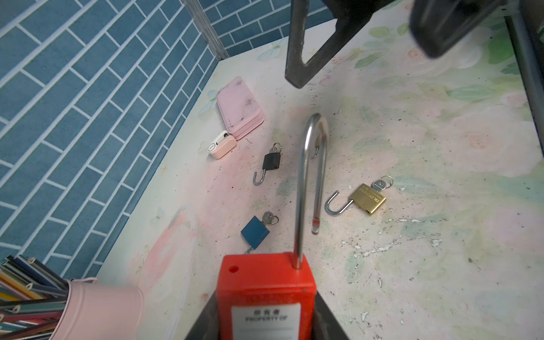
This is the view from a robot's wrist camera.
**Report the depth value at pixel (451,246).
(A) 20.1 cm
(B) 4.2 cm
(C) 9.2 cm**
A

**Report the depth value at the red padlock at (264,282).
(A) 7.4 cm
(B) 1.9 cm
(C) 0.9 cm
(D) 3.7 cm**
A

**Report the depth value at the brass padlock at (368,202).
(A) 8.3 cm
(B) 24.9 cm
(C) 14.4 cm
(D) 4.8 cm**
B

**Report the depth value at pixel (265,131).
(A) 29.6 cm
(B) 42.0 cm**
B

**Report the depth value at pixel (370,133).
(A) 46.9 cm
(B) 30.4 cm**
B

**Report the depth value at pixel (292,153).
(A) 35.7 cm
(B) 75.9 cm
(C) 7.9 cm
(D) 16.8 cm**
A

